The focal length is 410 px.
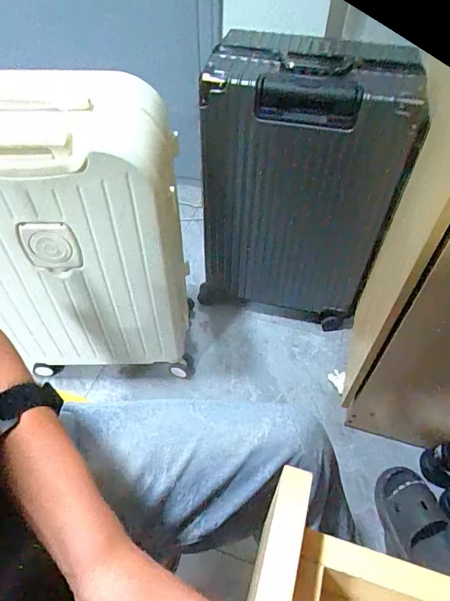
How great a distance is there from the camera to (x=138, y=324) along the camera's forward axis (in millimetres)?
914

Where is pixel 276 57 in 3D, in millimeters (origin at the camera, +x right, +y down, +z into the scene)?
(102, -485, 824)

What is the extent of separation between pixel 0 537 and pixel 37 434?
71mm

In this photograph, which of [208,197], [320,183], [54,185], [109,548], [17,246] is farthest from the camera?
[208,197]

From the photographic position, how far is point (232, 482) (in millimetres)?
468

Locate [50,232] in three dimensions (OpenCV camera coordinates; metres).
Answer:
(-0.298, -0.115, 0.704)

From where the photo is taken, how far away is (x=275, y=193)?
3.270 ft

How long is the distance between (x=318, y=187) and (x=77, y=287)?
1.872 ft

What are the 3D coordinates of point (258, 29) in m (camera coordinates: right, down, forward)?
(0.076, -0.605, 0.921)

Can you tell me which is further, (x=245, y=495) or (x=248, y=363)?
(x=248, y=363)

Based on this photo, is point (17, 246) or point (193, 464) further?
point (17, 246)

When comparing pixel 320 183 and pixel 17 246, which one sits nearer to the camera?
pixel 17 246

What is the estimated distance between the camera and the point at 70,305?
2.765 feet

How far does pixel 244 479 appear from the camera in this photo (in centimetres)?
47.1

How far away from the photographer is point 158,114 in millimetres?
697

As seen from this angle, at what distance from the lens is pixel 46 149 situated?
596 millimetres

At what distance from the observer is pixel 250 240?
1124 millimetres

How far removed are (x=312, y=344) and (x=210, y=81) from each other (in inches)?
27.52

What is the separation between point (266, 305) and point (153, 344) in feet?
1.27

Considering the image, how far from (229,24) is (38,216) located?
0.57m

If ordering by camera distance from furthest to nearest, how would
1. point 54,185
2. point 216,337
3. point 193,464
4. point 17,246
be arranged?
point 216,337, point 17,246, point 54,185, point 193,464

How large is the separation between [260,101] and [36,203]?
0.45 m

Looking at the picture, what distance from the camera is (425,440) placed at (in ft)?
3.01
